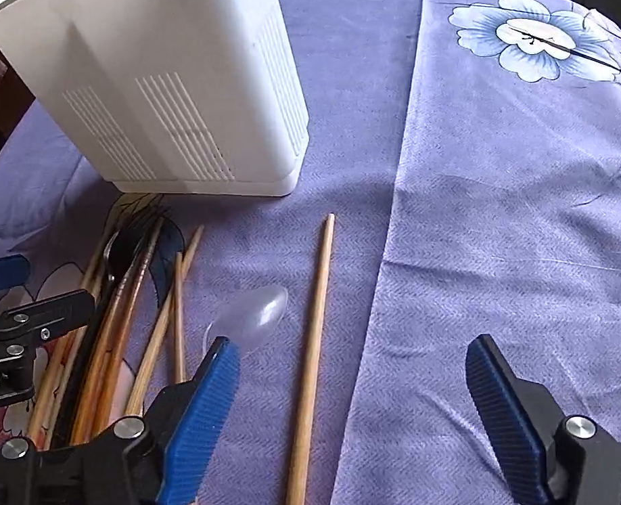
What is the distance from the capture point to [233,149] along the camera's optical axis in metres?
0.198

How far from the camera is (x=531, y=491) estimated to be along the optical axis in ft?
0.204

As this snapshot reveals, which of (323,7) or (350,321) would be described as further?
(323,7)

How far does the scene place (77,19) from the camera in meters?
0.132

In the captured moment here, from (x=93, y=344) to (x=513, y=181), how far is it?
0.251m

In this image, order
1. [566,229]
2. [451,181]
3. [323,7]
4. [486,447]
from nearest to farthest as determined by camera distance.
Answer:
[486,447], [566,229], [451,181], [323,7]

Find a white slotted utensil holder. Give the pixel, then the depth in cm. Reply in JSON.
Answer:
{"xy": [161, 66], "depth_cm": 15.4}

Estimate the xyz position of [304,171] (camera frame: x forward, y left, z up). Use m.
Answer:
(0.241, 0.004, 0.047)

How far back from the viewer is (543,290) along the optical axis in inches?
6.92

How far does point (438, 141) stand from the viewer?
0.230 meters

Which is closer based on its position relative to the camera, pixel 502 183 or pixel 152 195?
pixel 502 183

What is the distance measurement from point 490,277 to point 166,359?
0.167m

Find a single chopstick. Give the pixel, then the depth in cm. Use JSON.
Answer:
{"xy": [309, 372], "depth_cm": 18.0}

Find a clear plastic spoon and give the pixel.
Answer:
(252,314)

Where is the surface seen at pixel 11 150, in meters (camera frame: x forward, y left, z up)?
(0.350, 0.321, 0.104)

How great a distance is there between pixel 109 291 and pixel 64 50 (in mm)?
137

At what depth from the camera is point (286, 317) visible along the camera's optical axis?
0.199m

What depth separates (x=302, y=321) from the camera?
197mm

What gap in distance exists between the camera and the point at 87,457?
0.067 m
